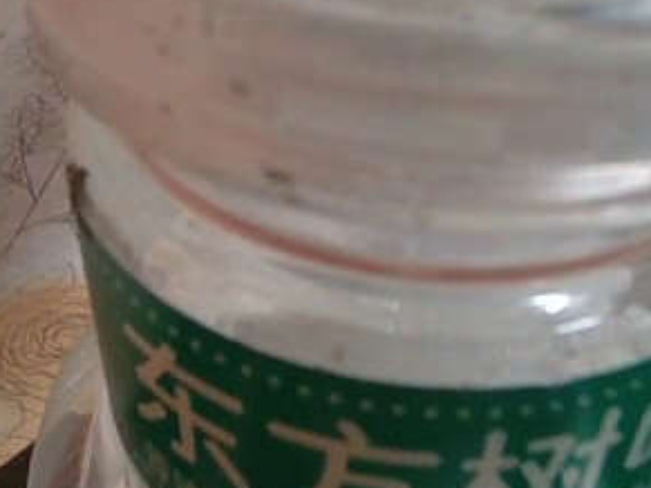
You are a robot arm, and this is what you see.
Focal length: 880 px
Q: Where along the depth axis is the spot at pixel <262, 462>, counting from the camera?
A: 6.8 cm
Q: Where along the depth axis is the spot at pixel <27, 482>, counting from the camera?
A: 8.1 cm
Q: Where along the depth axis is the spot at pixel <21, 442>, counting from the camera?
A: 19.1 cm
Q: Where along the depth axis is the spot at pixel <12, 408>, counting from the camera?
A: 19.8 cm
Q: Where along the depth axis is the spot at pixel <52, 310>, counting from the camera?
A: 22.0 cm
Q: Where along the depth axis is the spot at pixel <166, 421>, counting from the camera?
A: 7.3 cm
